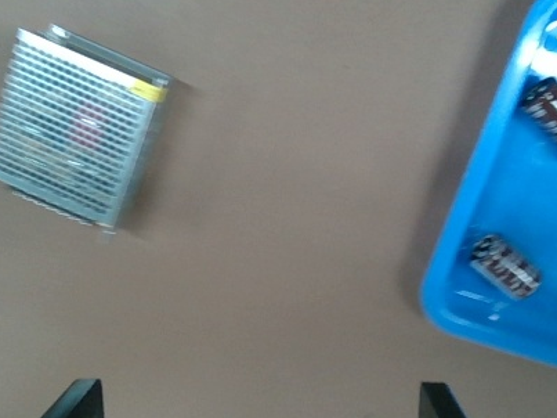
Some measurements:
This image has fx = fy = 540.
**Question:** What's the range from the camera to the point at (x=395, y=273)?
[A] 0.42 m [B] 0.13 m [C] 0.76 m [D] 0.24 m
**Answer:** [A] 0.42 m

**Question:** Of the point at (x=130, y=407) and the point at (x=64, y=79), is the latter farther from the camera?
[A] No [B] Yes
**Answer:** [A] No

**Question:** how far between the point at (x=64, y=79) and the point at (x=395, y=273)
[A] 0.28 m [B] 0.13 m [C] 1.35 m [D] 0.62 m
**Answer:** [A] 0.28 m

**Question:** Given 0.2 m, is the point at (x=462, y=97) nearer the camera than that?
[A] No [B] Yes
**Answer:** [A] No

